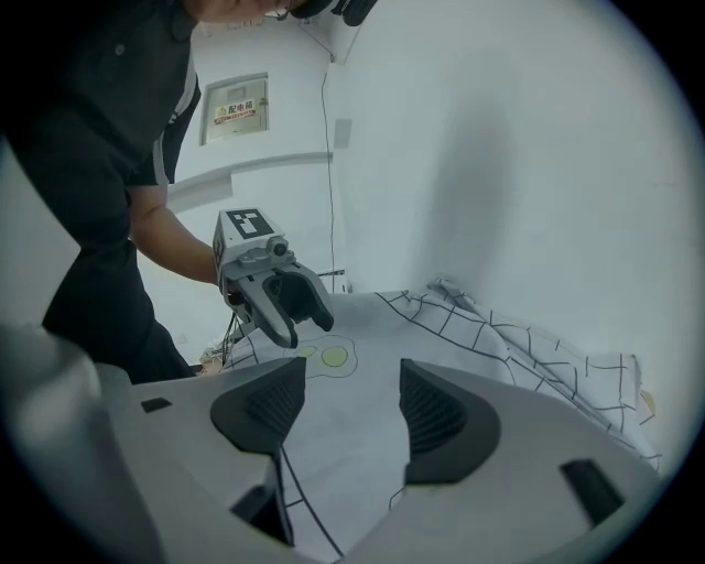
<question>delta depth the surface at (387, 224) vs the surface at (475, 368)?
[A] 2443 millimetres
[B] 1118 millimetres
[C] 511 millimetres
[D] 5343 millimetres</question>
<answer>C</answer>
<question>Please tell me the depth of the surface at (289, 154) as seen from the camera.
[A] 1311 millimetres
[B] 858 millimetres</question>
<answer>B</answer>
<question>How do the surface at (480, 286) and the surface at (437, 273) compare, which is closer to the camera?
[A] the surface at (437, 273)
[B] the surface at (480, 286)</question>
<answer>B</answer>
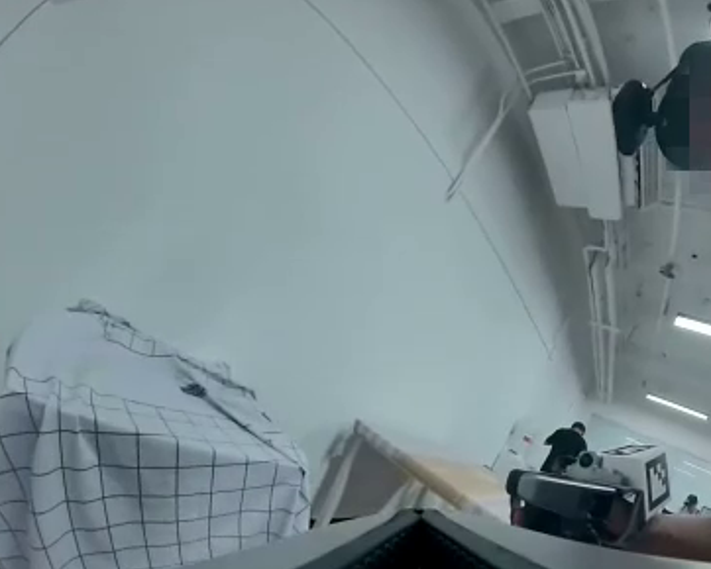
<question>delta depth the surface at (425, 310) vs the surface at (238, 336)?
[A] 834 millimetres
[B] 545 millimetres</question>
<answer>B</answer>
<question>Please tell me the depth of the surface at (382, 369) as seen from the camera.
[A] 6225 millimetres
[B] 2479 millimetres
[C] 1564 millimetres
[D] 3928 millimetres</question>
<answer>C</answer>
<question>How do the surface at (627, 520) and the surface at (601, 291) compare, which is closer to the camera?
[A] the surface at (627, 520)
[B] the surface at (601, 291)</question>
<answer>A</answer>
